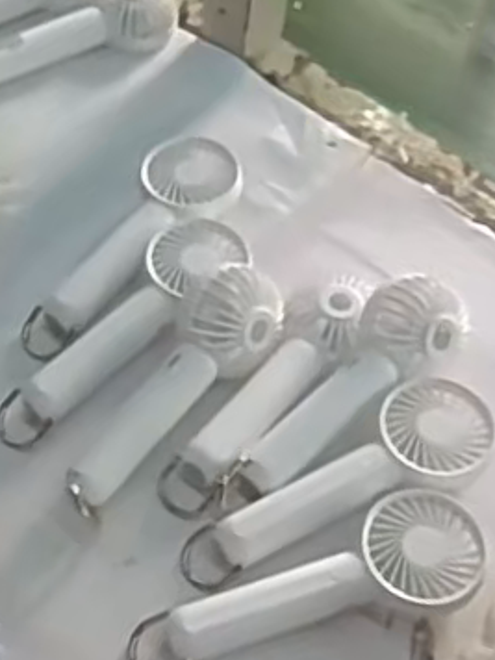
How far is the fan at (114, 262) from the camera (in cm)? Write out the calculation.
Edge pixels: (21, 332), (232, 152)
True size ≈ 15.5 cm
Size in the image = √((232 − 21)² + (332 − 152)²) = 277 px
Focal length ≈ 1080 px
Depth = focal length × true size / size in the image = 1080 × 15.5 / 277 = 60.4 cm
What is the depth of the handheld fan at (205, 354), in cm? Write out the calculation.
Edge pixels: (66, 487), (271, 282)
True size ≈ 14.4 cm
Size in the image = √((271 − 66)² + (487 − 282)²) = 290 px
Depth = focal length × true size / size in the image = 1080 × 14.4 / 290 = 53.6 cm
